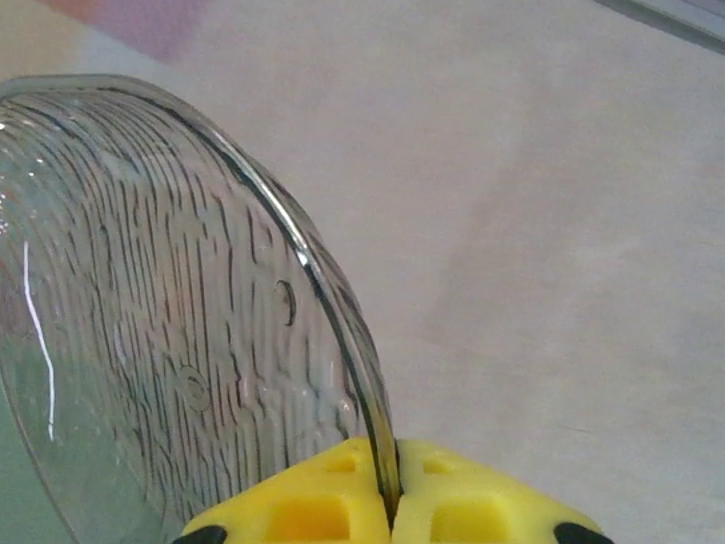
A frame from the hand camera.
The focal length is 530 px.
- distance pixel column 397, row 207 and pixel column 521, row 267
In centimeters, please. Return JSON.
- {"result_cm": 9.1}
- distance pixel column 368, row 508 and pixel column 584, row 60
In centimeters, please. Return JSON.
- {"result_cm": 29.0}
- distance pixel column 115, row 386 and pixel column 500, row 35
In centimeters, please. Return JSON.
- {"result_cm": 28.2}
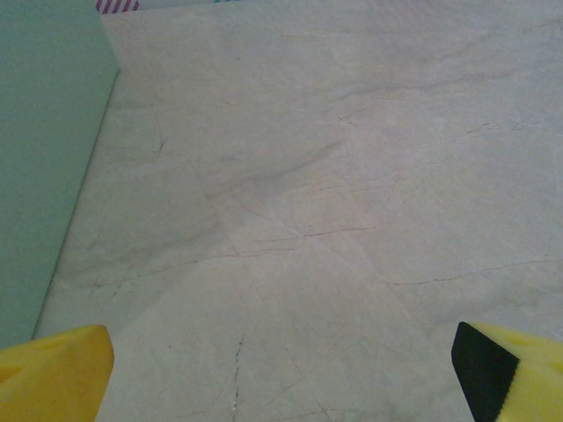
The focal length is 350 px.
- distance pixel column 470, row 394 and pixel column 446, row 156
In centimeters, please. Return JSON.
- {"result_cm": 15.6}
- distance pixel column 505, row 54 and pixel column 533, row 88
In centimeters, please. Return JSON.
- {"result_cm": 4.7}
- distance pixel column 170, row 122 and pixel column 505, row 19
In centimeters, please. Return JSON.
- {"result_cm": 30.0}
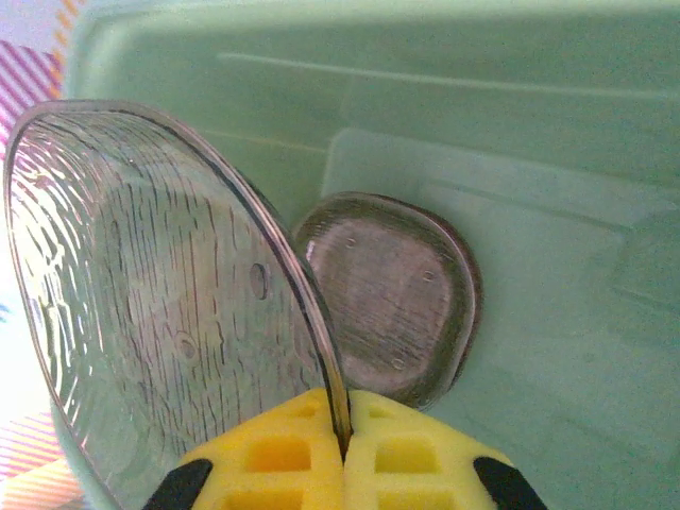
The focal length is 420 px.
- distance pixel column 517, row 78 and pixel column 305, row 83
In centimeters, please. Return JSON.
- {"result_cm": 11.2}
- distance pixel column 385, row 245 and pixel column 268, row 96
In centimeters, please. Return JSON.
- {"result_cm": 12.2}
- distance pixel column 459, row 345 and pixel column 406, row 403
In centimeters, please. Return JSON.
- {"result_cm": 5.6}
